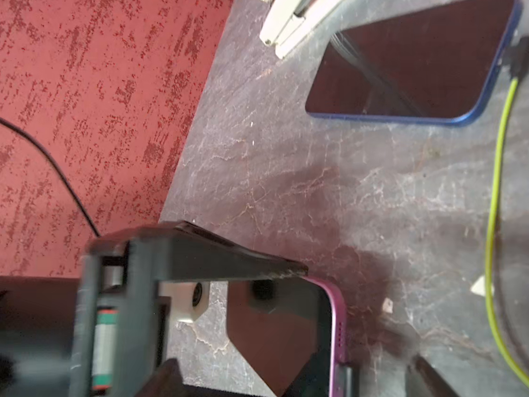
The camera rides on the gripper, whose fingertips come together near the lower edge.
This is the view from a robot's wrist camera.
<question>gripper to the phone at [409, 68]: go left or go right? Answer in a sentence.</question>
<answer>It's right for the phone at [409, 68].</answer>
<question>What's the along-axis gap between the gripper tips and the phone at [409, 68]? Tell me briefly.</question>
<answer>15.2 centimetres more.</answer>
